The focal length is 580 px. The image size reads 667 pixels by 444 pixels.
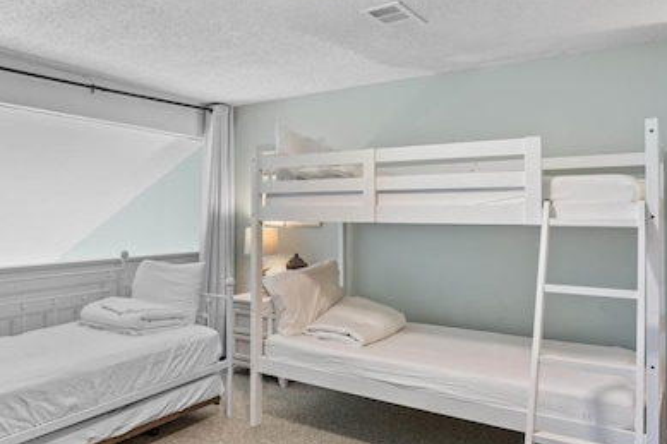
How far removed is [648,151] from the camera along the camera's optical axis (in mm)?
2573

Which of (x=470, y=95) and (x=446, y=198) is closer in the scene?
(x=446, y=198)

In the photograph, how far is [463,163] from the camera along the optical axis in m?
4.32

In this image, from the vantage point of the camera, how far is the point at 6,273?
12.4 ft

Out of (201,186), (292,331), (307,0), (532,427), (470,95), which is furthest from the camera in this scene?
(201,186)

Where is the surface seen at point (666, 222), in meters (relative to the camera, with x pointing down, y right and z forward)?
(0.01, 1.96, 3.63)

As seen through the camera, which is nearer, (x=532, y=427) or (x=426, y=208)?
(x=532, y=427)

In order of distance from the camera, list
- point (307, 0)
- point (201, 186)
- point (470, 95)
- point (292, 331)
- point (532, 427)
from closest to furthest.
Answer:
point (532, 427)
point (307, 0)
point (292, 331)
point (470, 95)
point (201, 186)

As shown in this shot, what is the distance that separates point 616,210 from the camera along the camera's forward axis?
2.55 meters

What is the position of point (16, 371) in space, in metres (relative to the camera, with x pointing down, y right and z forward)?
(0.74, -1.58, 2.74)

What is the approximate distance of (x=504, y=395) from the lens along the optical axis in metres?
2.81

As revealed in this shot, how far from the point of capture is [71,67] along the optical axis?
4.04 meters

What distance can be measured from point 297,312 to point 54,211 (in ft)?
6.77

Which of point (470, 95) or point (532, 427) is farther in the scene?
point (470, 95)

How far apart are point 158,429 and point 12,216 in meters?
1.82

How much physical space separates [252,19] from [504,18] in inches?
52.6

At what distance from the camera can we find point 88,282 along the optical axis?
4.35 m

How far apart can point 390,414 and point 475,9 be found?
102 inches

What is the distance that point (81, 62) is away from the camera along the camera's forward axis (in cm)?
391

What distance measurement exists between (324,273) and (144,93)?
83.0 inches

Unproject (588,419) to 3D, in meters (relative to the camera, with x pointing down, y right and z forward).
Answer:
(0.86, 1.10, 2.57)

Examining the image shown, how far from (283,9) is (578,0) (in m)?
1.44

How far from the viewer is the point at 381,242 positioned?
4665 mm
